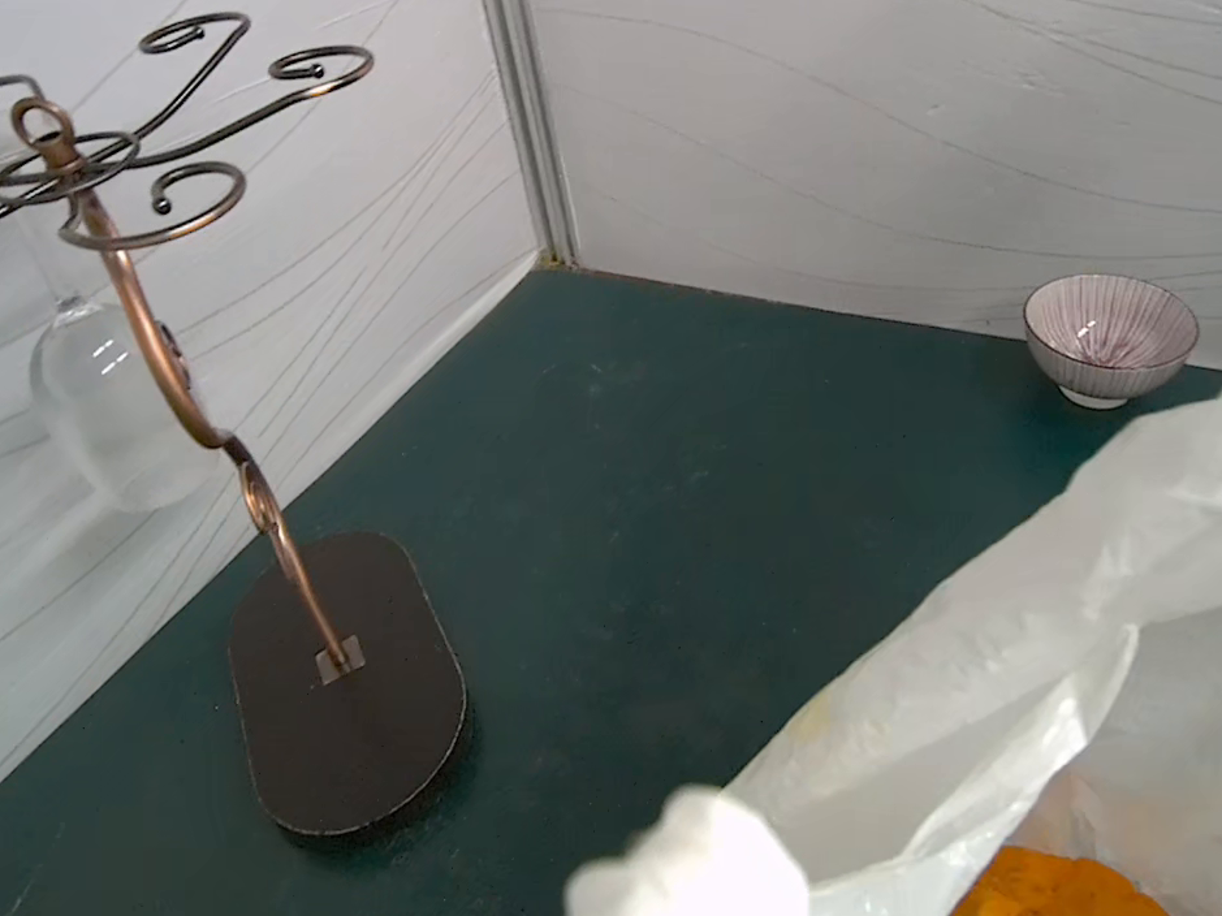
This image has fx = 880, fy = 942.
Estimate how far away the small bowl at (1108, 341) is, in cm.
64.9
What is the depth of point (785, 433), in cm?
65.5
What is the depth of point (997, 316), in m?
0.765
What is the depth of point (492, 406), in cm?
72.6
